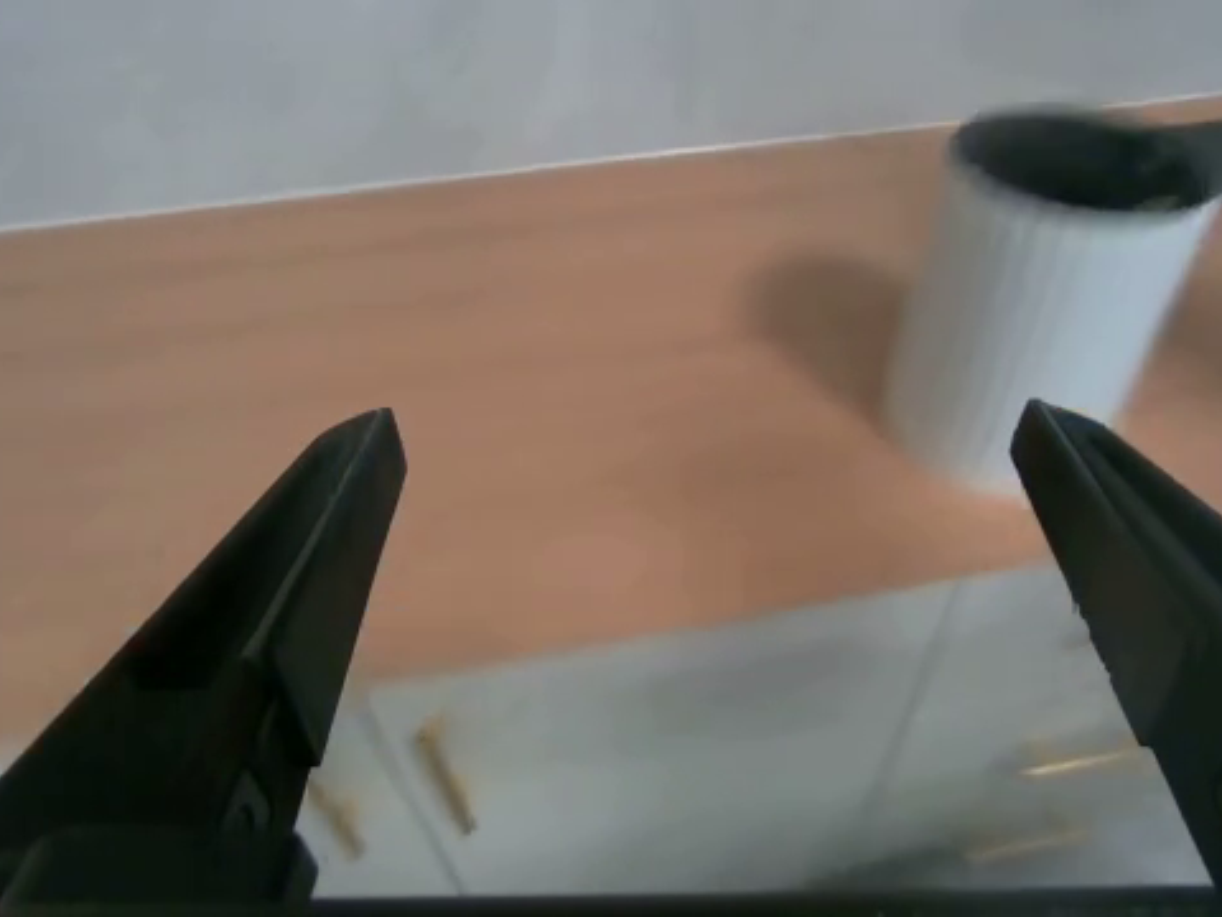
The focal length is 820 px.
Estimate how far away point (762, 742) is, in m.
0.670
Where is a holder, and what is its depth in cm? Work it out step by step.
Position in the image: (1024, 322)
Edge pixels: (943, 468), (1112, 123)
Apparent size = √((1112 − 943)² + (468 − 123)²) = 384 px
Actual size ≈ 22.9 cm
Distance from the camera = focal length × actual size ÷ apparent size = 820 × 22.9 ÷ 384 = 48.9 cm
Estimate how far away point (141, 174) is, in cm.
81.9
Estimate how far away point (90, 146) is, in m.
0.791
